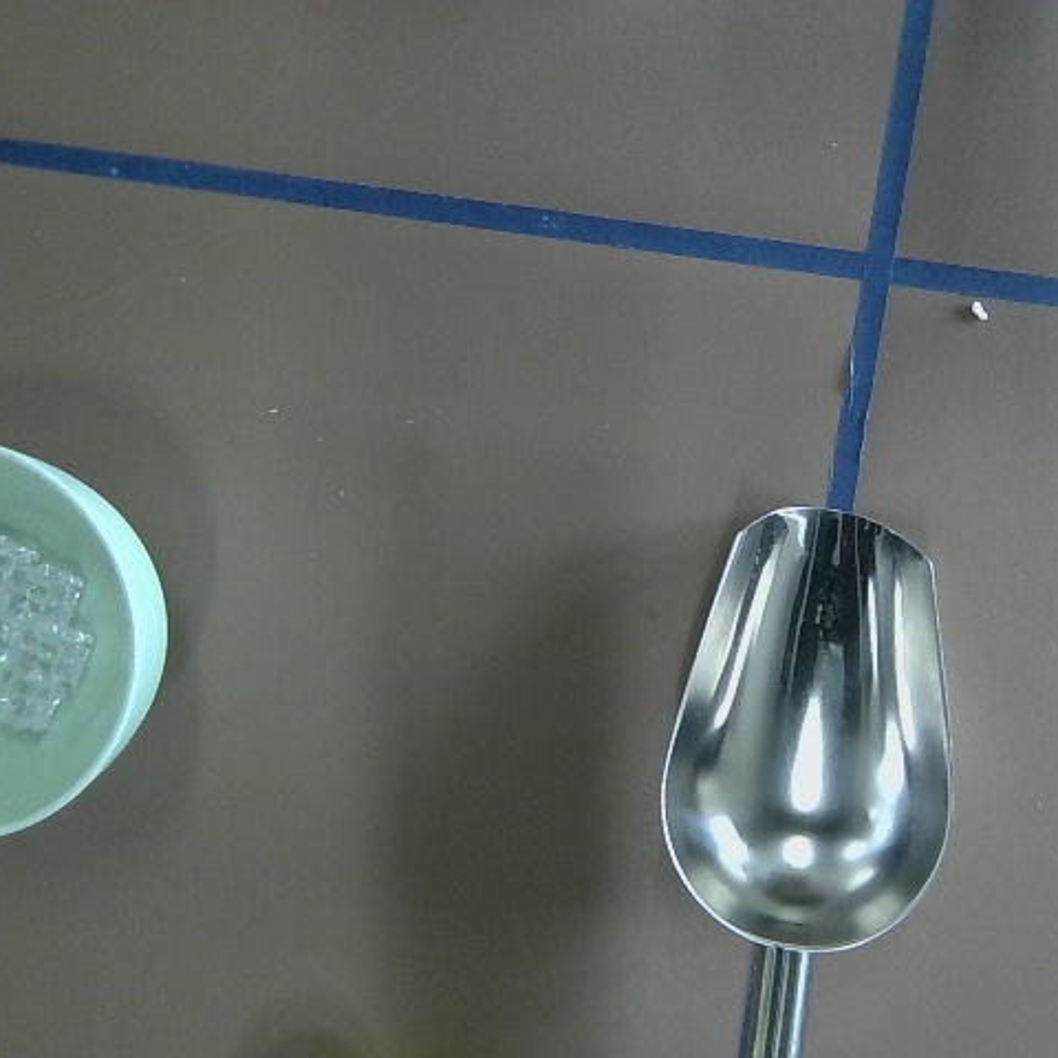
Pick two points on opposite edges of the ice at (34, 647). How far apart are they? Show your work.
Physical size ≈ 6.8 cm
Edge pixels: (34, 547), (34, 730)
Size in the image = 730 − 547 = 183 px
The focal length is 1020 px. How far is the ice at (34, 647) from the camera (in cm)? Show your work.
Distance from the camera = focal length × physical size / size in the image = 1020 × 6.8 / 183 = 37.9 cm
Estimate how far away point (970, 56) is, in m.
0.36
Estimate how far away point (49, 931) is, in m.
0.39
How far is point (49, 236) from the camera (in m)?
0.38
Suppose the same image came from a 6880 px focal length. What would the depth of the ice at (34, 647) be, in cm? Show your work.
Distance from the camera = focal length × physical size / size in the image = 6880 × 6.8 / 183 = 255.7 cm
